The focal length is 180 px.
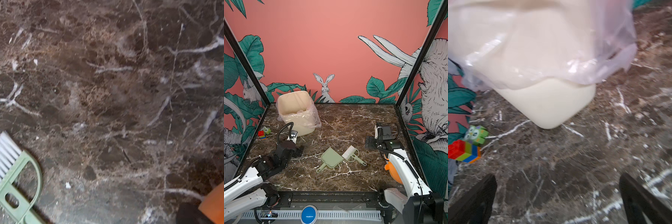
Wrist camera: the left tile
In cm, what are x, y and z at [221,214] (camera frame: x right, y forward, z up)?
(8.1, 15.5, -7.3)

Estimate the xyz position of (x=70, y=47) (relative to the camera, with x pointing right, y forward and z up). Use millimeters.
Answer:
(-58, 242, 82)

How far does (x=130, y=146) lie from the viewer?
0.230 metres

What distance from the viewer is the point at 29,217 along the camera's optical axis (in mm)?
215

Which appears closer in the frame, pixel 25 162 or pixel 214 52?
pixel 25 162

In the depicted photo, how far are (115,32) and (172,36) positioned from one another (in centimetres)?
7.1

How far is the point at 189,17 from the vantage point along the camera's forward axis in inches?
9.74

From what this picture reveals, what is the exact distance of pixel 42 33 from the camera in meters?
0.244

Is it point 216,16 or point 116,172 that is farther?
point 216,16

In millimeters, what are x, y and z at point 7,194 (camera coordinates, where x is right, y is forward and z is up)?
(-136, 223, -99)

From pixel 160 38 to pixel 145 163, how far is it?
5.81 inches

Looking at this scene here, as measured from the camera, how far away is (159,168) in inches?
8.96

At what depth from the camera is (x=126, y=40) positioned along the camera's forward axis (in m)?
0.244

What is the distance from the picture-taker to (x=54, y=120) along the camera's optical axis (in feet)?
0.761

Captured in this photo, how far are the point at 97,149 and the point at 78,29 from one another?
0.496 feet

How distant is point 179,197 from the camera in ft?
0.736

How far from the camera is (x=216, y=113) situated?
9.26 inches

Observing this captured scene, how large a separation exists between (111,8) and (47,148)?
19.3 cm

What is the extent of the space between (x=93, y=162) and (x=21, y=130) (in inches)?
4.06
